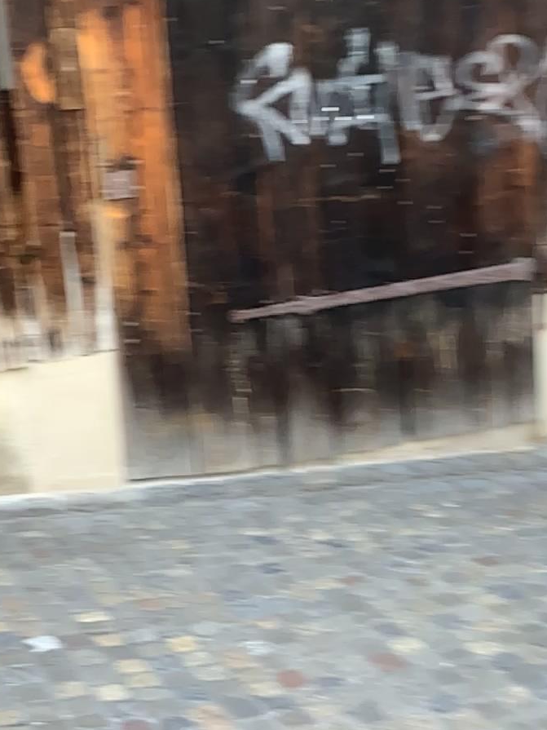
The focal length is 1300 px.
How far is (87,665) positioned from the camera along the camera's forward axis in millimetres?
3583

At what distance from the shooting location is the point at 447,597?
4.13 meters

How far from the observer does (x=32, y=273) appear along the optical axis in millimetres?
4762

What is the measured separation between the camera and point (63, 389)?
490cm

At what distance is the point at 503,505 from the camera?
4.96 meters

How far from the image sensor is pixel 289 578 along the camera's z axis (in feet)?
14.0

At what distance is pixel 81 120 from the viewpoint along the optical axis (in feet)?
15.4

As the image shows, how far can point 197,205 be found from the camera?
16.2 ft
